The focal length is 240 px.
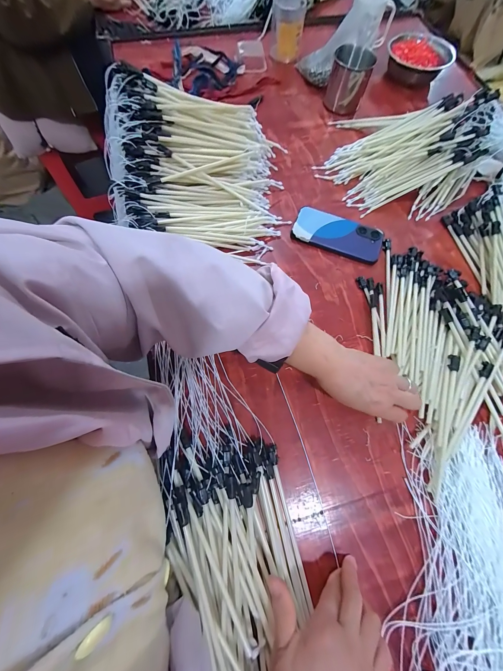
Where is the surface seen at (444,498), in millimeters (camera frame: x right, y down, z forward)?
(252, 213, 313)

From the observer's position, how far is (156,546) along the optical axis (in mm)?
211

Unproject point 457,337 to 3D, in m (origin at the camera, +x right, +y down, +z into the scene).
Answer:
(0.315, 0.003, 0.366)

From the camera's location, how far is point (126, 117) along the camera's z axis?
0.385m

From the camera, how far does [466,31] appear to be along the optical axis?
3.410 ft

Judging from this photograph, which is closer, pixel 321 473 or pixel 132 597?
pixel 132 597

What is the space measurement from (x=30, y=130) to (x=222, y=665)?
1.371m

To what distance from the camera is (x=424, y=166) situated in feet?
1.565

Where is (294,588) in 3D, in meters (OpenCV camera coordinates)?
(0.050, 0.291, 0.276)

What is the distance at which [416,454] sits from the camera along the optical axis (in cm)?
33.6

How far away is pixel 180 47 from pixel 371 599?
1154 millimetres

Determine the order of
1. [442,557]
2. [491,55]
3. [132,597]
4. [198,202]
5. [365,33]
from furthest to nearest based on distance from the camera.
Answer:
[491,55] > [365,33] > [198,202] > [442,557] > [132,597]

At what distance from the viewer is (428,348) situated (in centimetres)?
37.5

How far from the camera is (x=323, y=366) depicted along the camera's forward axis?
11.50 inches

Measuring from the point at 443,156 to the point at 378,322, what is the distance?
0.377 metres

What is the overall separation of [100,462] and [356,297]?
16.15 inches

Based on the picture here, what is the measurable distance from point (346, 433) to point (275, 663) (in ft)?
0.762

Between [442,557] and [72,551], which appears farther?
[442,557]

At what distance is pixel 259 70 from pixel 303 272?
619 mm

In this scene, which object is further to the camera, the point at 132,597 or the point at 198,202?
the point at 198,202

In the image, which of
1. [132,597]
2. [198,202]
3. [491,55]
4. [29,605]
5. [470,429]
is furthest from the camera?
[491,55]

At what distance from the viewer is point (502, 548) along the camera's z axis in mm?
292

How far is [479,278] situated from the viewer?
43.1 cm
